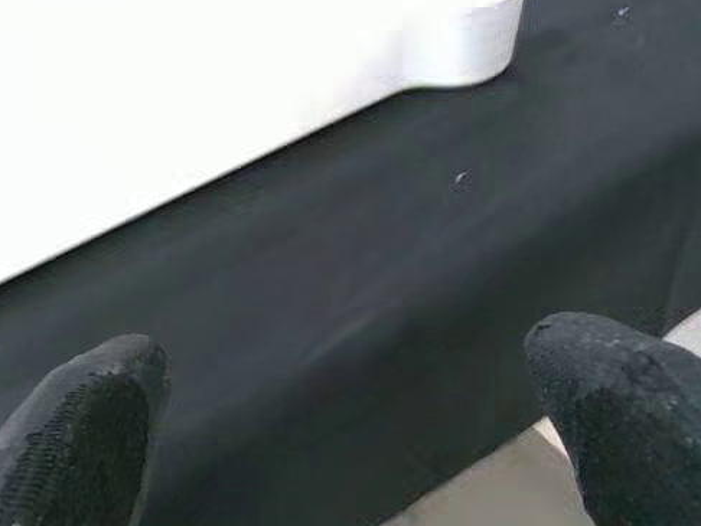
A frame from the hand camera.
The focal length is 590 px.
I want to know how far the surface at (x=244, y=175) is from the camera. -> The scene depth at the surface at (x=244, y=175) is 8.6 in.
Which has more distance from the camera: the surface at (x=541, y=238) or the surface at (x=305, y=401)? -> From the camera's viewpoint, the farther of the surface at (x=305, y=401) and the surface at (x=541, y=238) is the surface at (x=541, y=238).
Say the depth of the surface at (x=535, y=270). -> The camera is separated from the surface at (x=535, y=270) by 8.2 in.
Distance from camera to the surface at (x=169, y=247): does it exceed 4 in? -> Yes
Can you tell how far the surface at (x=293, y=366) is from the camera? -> The distance between the lens and the surface at (x=293, y=366) is 6.9 in.
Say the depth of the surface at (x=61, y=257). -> The distance from the camera to the surface at (x=61, y=257) is 7.6 in.
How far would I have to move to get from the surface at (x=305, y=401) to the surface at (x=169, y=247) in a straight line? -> In the real scene, the surface at (x=305, y=401) and the surface at (x=169, y=247) are separated by 2.8 in, point to point.
